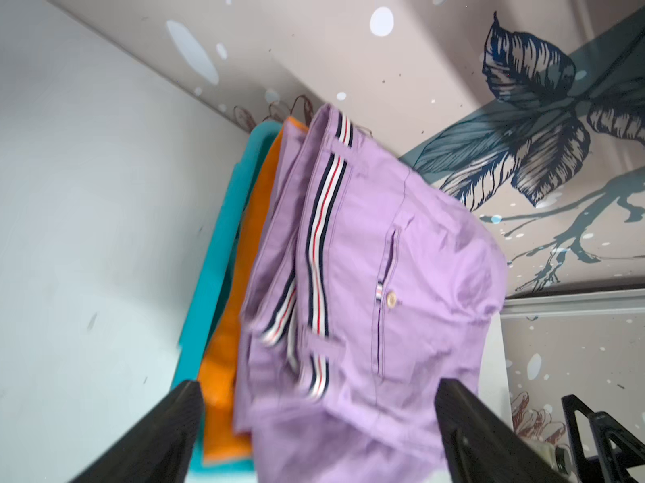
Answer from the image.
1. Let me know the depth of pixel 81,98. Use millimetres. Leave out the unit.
257
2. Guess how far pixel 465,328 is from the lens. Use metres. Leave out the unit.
0.314
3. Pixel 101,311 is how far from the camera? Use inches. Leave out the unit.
9.1
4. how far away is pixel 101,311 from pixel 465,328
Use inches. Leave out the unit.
14.4
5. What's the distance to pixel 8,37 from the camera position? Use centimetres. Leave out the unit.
23.4
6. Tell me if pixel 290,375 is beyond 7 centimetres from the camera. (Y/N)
Y.
